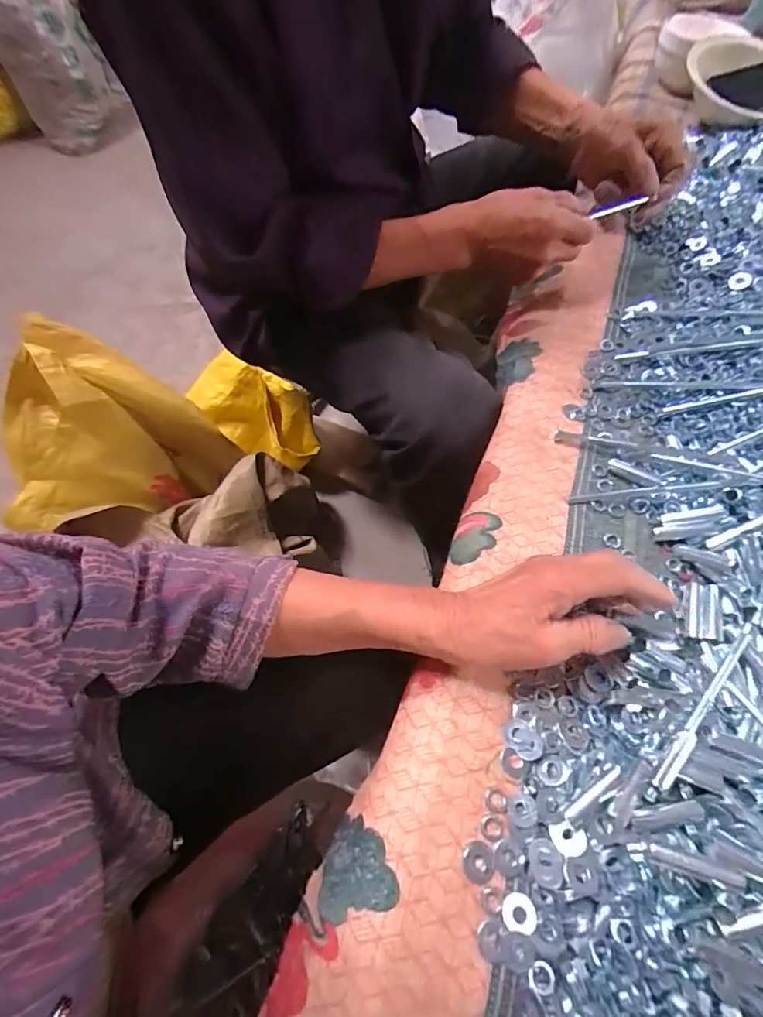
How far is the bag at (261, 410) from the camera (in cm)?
92.9
